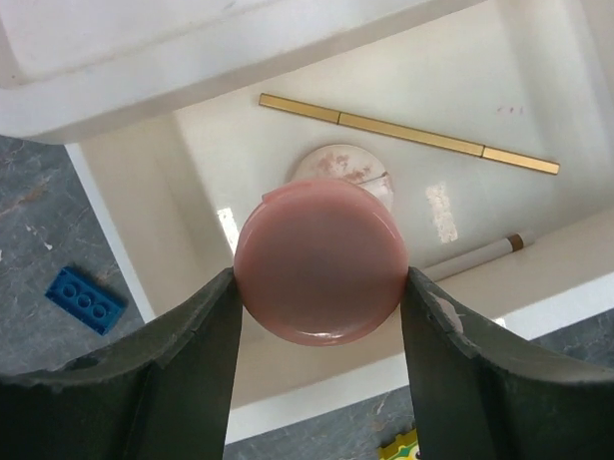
Prompt: If the image were rotated 180 degrees, which side of the round pink disc would the blue brick at (x=75, y=294) be on, right or left?
Response: right

Prompt: If this photo were flipped left-to-right, would the blue brick at (x=75, y=294) be to the right or left of the round pink disc?
Response: right

Prompt: Pulled directly away from the camera, would the round pink disc lead the way ahead of the blue brick at (x=75, y=294)?
Response: no

Prompt: Suppose a depth-based mist overlay is applied to the picture. Which of the blue brick at (x=75, y=294) or the round pink disc would be hidden more by the mist?
Response: the blue brick

